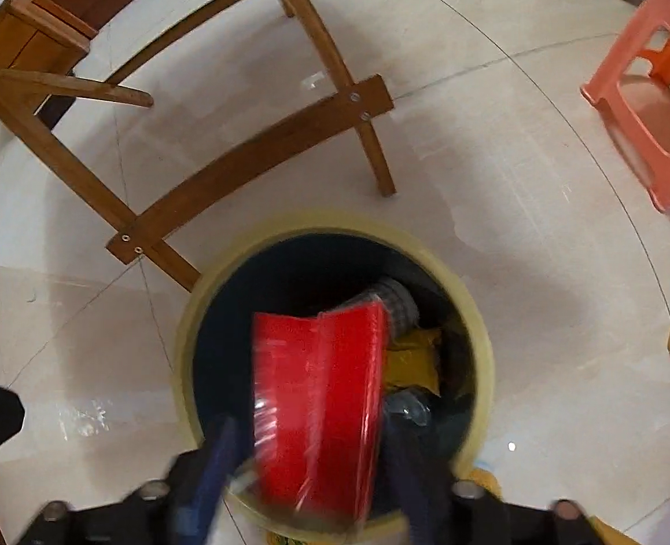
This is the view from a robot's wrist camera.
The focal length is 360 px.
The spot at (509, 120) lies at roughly 48 cm from the camera.
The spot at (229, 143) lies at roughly 61 cm from the camera.
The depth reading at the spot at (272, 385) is 15 cm.
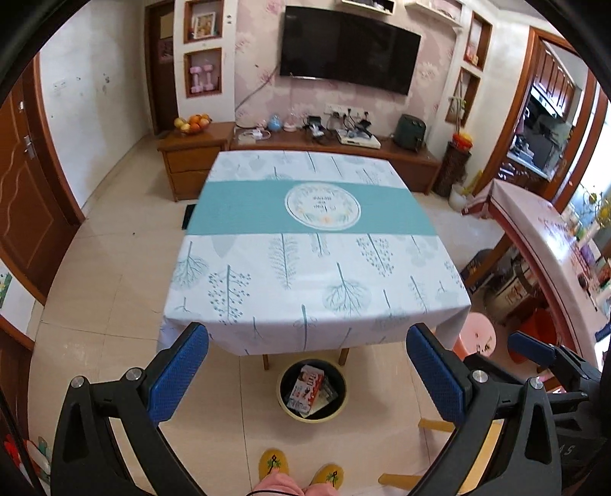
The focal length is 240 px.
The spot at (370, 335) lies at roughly 47 cm from the camera.
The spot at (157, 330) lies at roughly 95 cm from the camera.
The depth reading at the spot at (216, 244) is 49 cm.
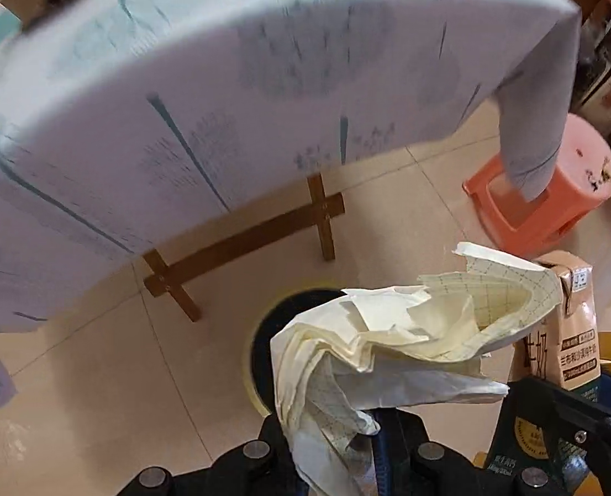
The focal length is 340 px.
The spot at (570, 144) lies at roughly 54 cm from the camera.
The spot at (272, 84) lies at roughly 17 cm from the camera.
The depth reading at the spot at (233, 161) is 22 cm.
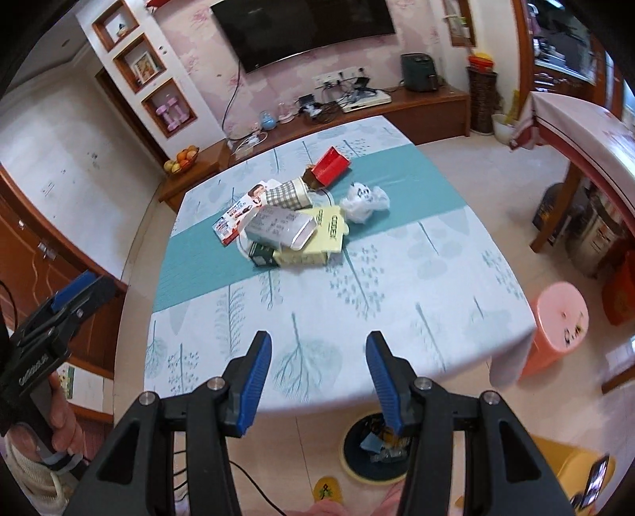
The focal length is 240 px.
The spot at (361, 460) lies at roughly 61 cm from the camera.
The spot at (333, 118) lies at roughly 129 cm from the camera.
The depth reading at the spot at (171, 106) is 115 cm.
